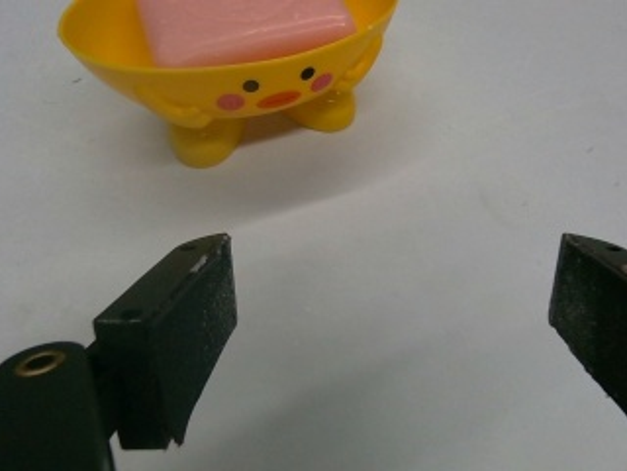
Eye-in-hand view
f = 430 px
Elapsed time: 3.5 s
Input: What's the depth of the pink block at x=240, y=24 in this frame?
Output: 0.157 meters
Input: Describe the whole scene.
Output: A yellow dish with little feet and a duck-like face stands on a plain white surface, holding a smooth pink bar that looks like soap. Two black gripper jaws are open in the foreground, with empty surface between them. The top of the dish is cut off by the edge of the photo.
Input: Pixel x=573, y=285 and the yellow duck-faced bowl at x=232, y=83: which is further from the camera?
Output: The yellow duck-faced bowl at x=232, y=83
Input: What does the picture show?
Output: A yellow dish with a cartoon face and a pink bar in it sits on a white surface, beyond the open jaws of a black gripper.
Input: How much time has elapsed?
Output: 3.5 seconds have elapsed.
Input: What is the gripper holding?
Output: The gripper isn't holding anything.
